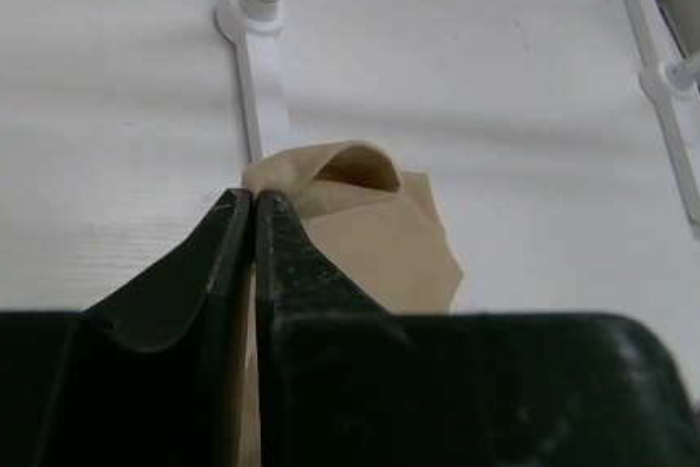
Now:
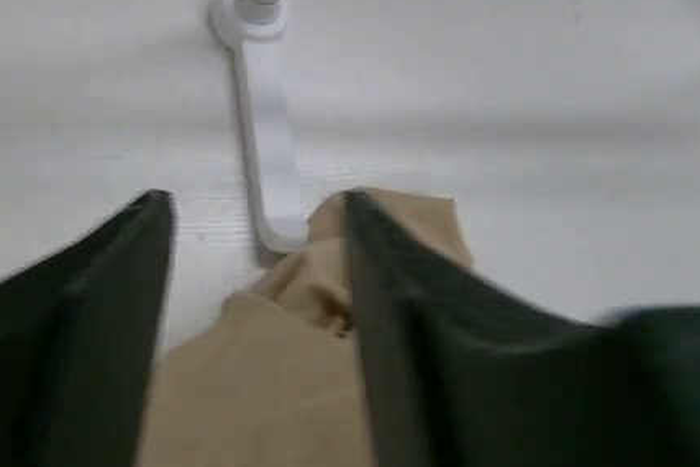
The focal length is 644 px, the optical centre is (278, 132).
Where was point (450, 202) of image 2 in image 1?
[424, 176]
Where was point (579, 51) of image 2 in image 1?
[529, 72]
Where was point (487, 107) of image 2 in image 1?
[453, 110]
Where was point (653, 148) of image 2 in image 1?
[595, 155]
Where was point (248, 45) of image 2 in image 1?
[250, 37]
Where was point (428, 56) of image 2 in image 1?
[402, 65]
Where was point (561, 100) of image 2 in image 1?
[515, 110]
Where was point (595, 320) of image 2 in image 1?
[554, 293]
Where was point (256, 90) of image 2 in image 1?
[257, 75]
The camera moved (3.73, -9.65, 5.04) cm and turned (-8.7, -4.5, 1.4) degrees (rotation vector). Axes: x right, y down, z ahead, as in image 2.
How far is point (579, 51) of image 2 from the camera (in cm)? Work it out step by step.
Match in image 1: (529, 72)
Lens distortion: small
Without the rotation = (529, 72) rotated by (8.7, 4.5, -1.4) degrees = (594, -40)
Parallax in y = -40 - 51 = -91 px
Pixels from centre = -40 - 132 = -172 px
Depth = (focal length · move down - pixels from centre · move ahead) / parallax = (644 · (-9.65) - (-172) · 5.04) / (-91) = (-6214.6 - (-866.88)) / (-91) = -5347.72 / (-91) = 58.8 cm
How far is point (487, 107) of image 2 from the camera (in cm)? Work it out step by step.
Match in image 1: (453, 110)
Lens distortion: small
Without the rotation = (453, 110) rotated by (8.7, 4.5, -1.4) degrees = (511, 4)
Parallax in y = 4 - 107 = -103 px
Pixels from centre = 4 - 132 = -128 px
Depth = (focal length · move down - pixels from centre · move ahead) / parallax = (644 · (-9.65) - (-128) · 5.04) / (-103) = (-6214.6 - (-645.12)) / (-103) = -5569.48 / (-103) = 54.1 cm
